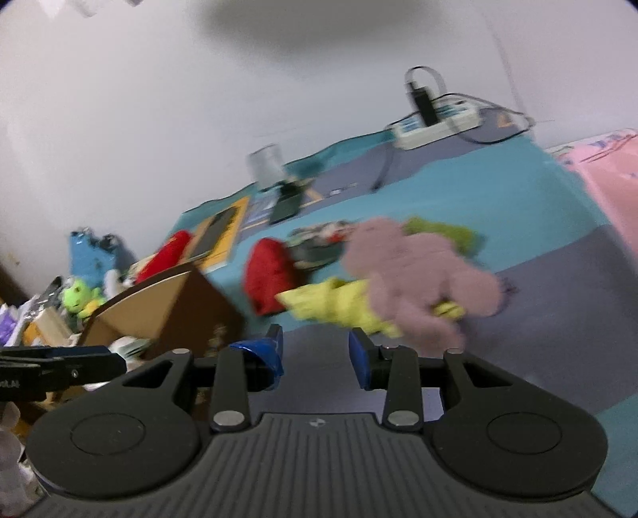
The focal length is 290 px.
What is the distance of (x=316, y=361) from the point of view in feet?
0.978

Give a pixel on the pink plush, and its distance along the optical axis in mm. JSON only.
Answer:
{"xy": [415, 271], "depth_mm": 247}

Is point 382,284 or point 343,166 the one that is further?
point 343,166

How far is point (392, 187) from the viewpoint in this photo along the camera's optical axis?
463 millimetres

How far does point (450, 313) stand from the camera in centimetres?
24.8

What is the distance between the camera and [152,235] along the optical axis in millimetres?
852

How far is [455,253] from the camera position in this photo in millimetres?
247

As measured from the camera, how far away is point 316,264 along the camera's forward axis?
0.392m

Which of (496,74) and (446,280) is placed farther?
(496,74)

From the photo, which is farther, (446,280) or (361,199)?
(361,199)

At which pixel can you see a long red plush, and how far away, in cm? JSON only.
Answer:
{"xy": [168, 255], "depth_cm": 66.0}

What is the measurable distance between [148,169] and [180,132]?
160mm

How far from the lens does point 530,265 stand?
0.796 feet

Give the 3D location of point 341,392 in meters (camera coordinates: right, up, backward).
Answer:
(0.020, -0.122, -0.257)

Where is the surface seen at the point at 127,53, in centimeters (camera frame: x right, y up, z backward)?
(-46.5, 50.0, -47.1)

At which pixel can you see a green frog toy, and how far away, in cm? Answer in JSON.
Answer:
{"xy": [80, 295], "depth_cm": 75.9}

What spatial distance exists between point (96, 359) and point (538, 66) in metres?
0.874

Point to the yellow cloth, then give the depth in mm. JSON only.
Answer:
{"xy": [331, 303], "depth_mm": 298}

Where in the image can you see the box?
(160, 311)

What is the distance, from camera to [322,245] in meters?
0.383

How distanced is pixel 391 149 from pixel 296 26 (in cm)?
32.6

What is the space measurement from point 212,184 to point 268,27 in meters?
0.419
